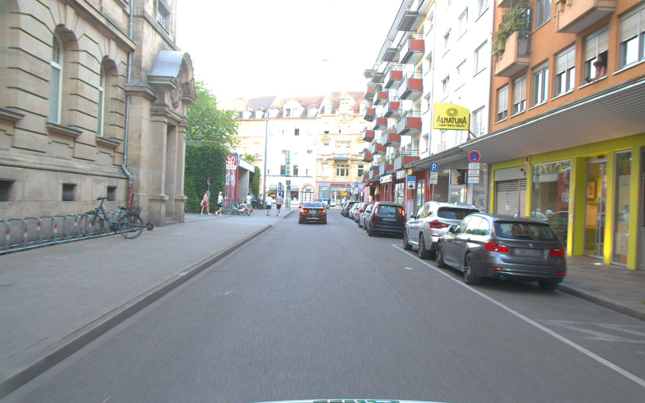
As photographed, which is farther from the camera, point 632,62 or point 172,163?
point 172,163

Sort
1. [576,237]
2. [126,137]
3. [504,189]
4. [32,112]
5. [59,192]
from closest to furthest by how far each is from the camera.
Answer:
[32,112], [59,192], [576,237], [126,137], [504,189]

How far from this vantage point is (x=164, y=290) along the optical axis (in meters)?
8.59

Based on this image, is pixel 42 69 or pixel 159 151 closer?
pixel 42 69

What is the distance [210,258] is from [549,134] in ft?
35.2

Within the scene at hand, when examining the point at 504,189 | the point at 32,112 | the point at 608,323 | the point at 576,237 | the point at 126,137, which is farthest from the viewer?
the point at 504,189

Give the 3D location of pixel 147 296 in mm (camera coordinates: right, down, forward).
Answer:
(-2631, 1366, 7911)

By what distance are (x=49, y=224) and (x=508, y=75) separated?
17994 mm

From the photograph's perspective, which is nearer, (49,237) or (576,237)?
(49,237)

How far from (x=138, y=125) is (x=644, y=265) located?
57.0ft

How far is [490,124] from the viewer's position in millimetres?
25194

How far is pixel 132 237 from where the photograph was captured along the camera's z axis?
53.8 ft

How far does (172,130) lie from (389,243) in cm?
1153

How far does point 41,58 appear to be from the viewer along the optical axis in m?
14.3

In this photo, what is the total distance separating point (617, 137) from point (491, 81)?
11.3 m

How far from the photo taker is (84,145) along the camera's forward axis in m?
17.2

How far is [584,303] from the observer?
31.6 ft

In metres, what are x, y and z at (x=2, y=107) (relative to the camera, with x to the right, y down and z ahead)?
(-7.90, -2.11, 13.17)

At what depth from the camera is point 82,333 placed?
5717 millimetres

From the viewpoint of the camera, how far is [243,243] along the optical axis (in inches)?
721

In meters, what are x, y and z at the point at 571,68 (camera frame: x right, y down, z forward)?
(8.00, -4.05, 17.82)

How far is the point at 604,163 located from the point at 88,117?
15936 mm

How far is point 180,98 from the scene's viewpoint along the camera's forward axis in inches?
974
